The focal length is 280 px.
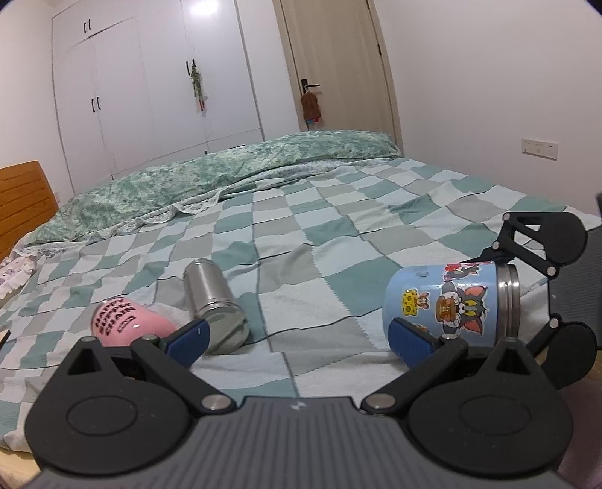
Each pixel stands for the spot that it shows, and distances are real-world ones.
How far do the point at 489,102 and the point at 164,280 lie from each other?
185.0cm

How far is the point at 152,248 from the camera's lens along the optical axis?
655 mm

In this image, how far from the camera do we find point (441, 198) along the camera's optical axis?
547 millimetres

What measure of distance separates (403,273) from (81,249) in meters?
0.94

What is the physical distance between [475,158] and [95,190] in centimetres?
221.4

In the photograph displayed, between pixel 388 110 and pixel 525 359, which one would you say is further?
pixel 388 110

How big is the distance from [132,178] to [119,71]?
1377 millimetres

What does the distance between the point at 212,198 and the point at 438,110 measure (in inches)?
69.63

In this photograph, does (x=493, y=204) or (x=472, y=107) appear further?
(x=472, y=107)

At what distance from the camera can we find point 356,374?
22.3 cm

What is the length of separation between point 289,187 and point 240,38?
1674mm

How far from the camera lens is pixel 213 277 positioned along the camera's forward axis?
0.35 meters

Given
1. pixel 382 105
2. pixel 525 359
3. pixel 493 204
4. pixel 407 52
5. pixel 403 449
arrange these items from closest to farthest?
pixel 403 449, pixel 525 359, pixel 493 204, pixel 407 52, pixel 382 105

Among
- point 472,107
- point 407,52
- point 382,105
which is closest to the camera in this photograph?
point 472,107

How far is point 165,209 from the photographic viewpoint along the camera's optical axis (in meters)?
0.90

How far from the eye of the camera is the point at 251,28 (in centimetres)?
166.8

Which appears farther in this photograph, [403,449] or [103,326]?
[103,326]

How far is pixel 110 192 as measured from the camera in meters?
1.01

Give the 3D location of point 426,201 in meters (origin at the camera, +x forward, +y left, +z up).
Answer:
(0.558, -0.272, 0.106)

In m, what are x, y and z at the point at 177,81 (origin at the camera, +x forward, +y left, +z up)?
(1.709, 0.928, 1.284)

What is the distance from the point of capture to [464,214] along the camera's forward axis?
0.47m

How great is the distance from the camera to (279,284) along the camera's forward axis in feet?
1.28

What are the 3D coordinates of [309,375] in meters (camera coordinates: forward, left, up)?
(0.231, -0.008, -0.111)
